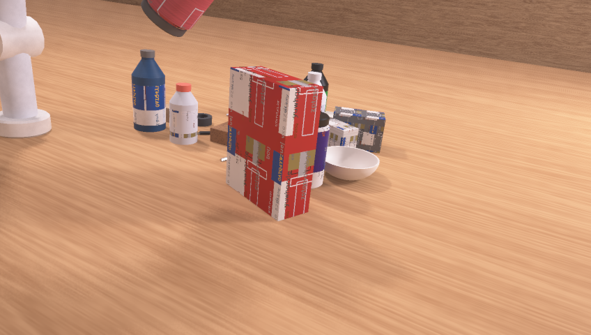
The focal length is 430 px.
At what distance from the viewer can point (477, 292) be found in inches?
21.04

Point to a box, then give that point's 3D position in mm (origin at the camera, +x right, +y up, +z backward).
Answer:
[272,139], at (-32, 40, -620)

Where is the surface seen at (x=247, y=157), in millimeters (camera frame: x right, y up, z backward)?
(-76, 16, -683)

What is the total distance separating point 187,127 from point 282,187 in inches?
13.92

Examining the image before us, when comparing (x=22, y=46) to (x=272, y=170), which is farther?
(x=22, y=46)

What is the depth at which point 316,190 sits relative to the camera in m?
0.760

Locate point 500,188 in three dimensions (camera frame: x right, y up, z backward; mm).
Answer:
(403, -40, -854)

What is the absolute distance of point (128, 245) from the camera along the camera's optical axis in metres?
0.554

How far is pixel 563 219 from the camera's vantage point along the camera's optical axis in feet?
2.458

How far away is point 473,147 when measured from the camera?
3.554ft

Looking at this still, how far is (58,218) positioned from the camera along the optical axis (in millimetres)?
598

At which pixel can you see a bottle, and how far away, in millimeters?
(148, 94), 925 millimeters

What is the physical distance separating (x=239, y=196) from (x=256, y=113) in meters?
0.149

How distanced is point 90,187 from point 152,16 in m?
0.284

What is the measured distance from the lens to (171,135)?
0.907 meters

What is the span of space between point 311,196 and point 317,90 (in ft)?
0.677

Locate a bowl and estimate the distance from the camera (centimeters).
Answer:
(350, 160), 87.6 centimeters

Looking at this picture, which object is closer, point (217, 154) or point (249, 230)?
point (249, 230)

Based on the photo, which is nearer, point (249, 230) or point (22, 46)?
point (249, 230)

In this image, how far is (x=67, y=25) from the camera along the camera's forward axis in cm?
251.4
